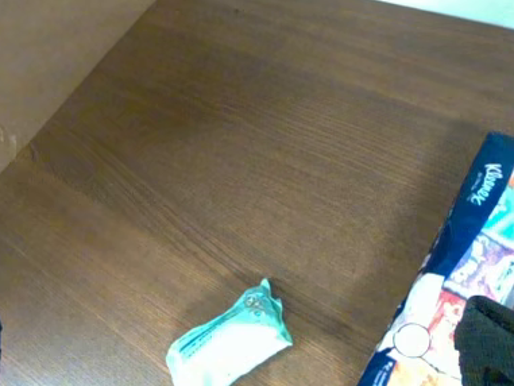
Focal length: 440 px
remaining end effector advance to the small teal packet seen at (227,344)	19.3 cm
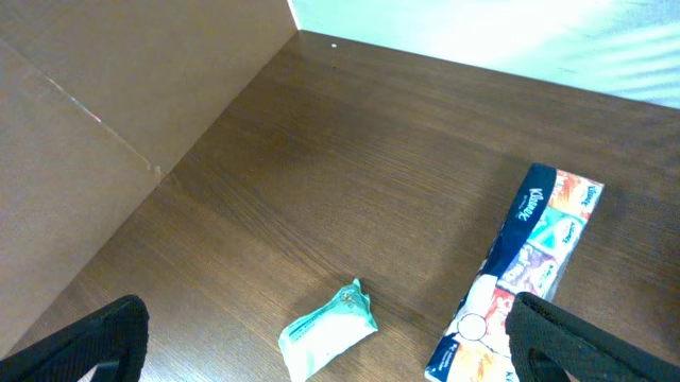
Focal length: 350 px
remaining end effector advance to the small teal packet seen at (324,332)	19.2 cm
